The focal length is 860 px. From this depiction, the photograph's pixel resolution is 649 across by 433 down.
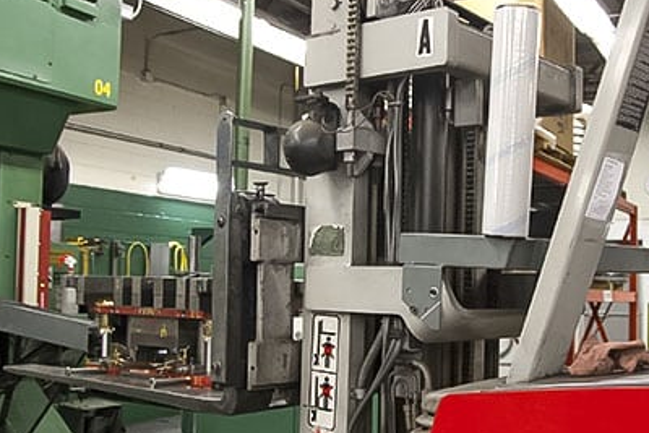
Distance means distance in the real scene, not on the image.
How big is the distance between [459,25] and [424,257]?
2.29 ft

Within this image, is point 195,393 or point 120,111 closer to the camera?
point 195,393

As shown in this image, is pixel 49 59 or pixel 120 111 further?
pixel 120 111

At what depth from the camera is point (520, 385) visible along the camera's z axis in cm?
161

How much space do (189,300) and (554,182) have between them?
2.32m

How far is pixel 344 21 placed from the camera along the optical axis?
254 cm

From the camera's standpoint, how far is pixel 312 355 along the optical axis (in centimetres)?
257

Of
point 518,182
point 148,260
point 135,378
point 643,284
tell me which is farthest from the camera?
point 643,284

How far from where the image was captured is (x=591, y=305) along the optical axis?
8590mm

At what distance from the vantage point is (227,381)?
2.57 meters

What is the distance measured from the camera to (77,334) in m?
3.72

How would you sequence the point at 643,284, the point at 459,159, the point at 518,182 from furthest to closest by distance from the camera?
1. the point at 643,284
2. the point at 459,159
3. the point at 518,182

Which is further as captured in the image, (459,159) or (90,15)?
(90,15)

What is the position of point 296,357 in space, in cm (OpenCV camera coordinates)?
(-8, 43, 265)

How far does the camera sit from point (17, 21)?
15.2ft

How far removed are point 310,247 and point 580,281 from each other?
3.63 feet

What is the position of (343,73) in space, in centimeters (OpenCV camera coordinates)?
(6, -41, 253)

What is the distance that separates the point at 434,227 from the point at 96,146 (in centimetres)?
851

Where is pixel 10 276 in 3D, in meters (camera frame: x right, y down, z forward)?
(-1.69, 0.33, 4.95)

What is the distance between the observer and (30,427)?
479 centimetres

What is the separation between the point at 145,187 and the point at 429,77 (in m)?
8.91

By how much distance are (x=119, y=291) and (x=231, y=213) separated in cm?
294

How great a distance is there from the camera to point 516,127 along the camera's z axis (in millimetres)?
2010
